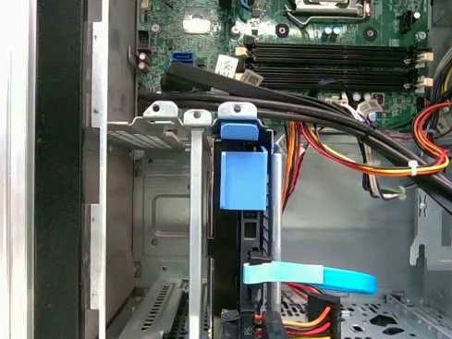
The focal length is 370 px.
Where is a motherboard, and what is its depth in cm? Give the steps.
Position in the image: (296, 21)
Endpoints: (138, 42), (427, 42)
Apparent span = 427 - 138 = 289 px
Actual span: about 24.4 cm
Depth = focal length * actual span / apparent span = 370 * 24.4 / 289 = 31.2 cm
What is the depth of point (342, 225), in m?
0.326
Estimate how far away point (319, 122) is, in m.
0.245
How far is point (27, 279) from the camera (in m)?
0.321
